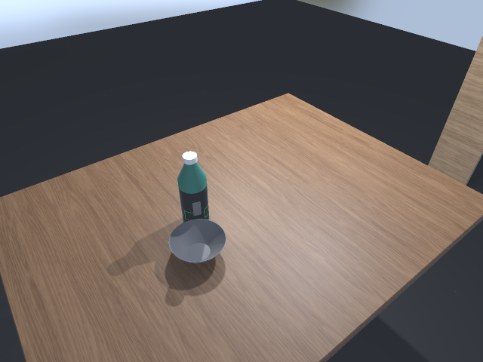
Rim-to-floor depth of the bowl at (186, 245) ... 4 cm
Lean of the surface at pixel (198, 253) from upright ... 90°
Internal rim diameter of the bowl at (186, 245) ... 12 cm
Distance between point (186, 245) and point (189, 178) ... 16 cm
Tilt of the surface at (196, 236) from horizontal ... 43°
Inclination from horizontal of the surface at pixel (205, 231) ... 47°
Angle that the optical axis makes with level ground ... 39°
